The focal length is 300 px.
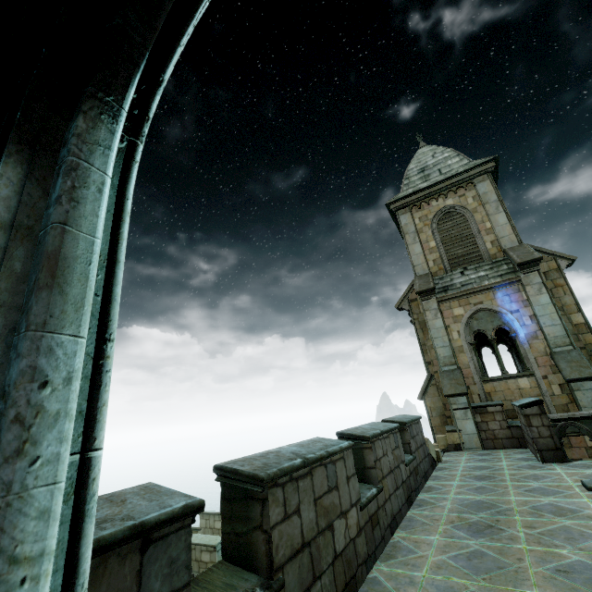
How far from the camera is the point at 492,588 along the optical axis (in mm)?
3451

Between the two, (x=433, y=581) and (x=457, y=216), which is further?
(x=457, y=216)

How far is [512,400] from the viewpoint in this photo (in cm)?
1203

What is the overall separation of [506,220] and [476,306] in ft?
15.6

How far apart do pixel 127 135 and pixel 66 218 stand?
24.6 inches

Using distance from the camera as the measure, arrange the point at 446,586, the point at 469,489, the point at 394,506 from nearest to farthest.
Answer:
the point at 446,586, the point at 394,506, the point at 469,489

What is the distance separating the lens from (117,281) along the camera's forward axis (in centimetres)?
115

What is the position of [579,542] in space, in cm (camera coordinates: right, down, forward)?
(402, 350, 420)

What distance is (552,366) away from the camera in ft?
38.3

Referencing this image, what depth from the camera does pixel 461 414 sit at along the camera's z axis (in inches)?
488

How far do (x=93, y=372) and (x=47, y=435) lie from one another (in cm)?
25

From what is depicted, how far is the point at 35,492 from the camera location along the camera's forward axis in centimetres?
72

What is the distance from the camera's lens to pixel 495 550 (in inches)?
168

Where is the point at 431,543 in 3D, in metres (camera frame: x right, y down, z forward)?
(2.16, 3.94, 4.71)

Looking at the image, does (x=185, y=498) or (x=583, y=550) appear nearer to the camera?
(x=185, y=498)

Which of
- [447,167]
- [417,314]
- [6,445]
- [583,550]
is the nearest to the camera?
[6,445]

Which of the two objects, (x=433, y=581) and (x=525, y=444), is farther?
(x=525, y=444)

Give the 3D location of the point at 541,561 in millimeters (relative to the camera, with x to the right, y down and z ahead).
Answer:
(3213, 3468, 3873)

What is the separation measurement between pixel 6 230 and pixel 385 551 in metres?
6.06

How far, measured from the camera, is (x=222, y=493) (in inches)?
123

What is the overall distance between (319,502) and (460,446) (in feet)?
37.3

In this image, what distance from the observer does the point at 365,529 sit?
4359mm

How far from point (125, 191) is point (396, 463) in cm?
719
